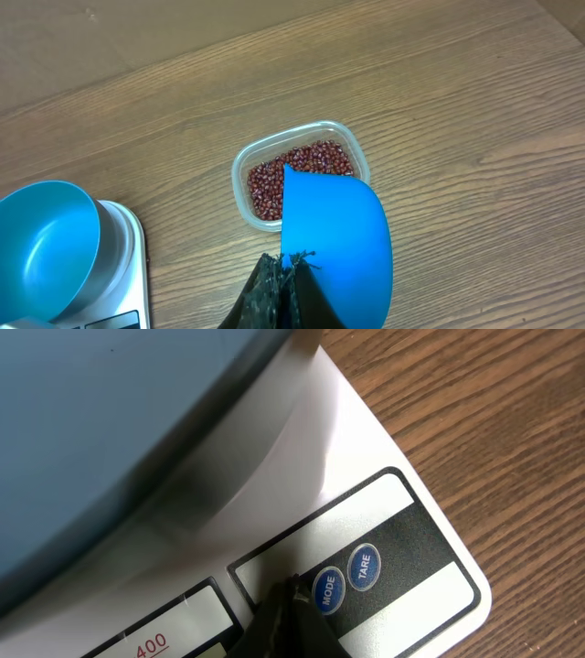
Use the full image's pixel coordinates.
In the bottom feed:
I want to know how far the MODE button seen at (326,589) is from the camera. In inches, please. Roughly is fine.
Roughly 4 inches from the viewpoint.
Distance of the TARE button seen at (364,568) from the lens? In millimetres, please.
100 millimetres, roughly.
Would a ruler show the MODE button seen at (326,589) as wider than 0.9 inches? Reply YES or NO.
NO.
